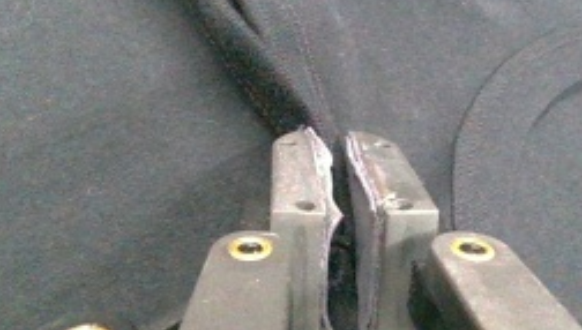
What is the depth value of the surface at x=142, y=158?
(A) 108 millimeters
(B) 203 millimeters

(A)

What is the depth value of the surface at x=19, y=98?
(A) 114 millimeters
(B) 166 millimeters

(A)

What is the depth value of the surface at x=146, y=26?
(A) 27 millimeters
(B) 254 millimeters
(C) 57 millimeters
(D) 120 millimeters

(D)

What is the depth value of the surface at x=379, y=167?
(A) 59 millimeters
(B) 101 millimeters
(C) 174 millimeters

(B)

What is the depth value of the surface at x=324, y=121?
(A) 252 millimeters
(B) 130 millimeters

(B)

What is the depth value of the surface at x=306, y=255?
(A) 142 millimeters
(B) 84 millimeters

(B)

